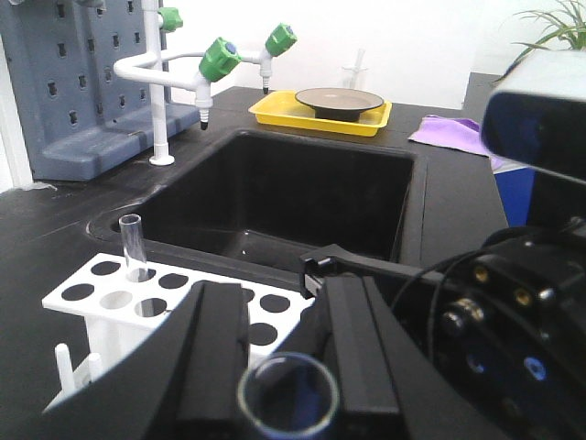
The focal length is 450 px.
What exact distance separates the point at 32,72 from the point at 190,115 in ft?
1.165

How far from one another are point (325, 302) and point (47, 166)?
714 millimetres

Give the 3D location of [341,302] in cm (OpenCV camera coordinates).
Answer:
(1.4, 2.4, 10.6)

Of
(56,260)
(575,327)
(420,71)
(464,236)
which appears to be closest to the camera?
(575,327)

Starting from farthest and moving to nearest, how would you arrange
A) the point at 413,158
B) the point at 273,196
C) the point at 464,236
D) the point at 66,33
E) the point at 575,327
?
the point at 273,196, the point at 413,158, the point at 66,33, the point at 464,236, the point at 575,327

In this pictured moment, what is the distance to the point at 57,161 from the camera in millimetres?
701

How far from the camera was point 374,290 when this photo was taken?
0.113 metres

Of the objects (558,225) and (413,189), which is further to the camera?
(413,189)

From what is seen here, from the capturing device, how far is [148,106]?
96.4 centimetres

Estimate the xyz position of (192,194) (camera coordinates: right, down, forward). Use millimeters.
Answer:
(-167, -13, 832)

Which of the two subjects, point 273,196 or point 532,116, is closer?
point 532,116

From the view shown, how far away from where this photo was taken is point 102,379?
0.075 metres

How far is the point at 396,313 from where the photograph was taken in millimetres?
196

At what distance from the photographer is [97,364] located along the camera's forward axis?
1.045 ft

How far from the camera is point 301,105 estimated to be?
117.3 cm

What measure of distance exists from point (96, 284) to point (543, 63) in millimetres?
322

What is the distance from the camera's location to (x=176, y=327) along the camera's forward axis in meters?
0.090

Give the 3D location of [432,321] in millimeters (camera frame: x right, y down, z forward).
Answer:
(58, 46, 175)

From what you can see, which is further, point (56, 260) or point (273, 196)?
point (273, 196)

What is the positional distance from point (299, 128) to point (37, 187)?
54.6 centimetres

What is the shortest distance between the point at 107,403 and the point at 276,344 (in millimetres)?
242

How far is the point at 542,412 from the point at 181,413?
126 mm

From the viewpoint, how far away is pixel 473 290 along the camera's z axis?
14.9 cm
